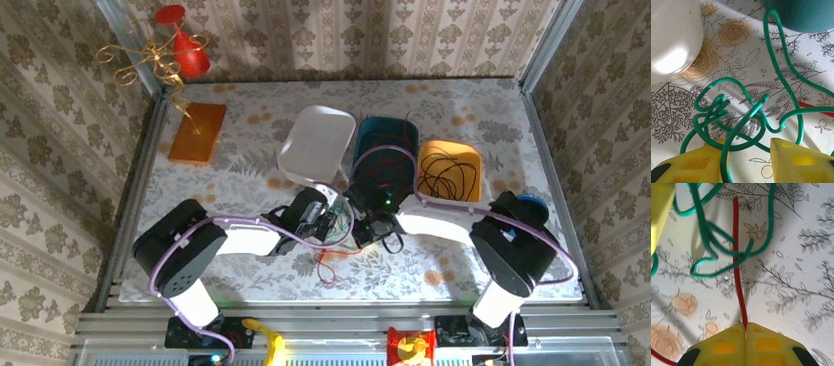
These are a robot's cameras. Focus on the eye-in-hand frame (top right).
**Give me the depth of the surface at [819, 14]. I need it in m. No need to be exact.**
0.10 m

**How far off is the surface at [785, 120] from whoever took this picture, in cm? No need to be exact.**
10 cm

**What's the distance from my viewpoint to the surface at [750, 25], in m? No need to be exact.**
0.14 m

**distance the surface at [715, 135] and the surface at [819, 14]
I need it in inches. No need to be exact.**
4 in

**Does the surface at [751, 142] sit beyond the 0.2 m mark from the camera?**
No

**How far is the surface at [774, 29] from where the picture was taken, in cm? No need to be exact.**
13 cm

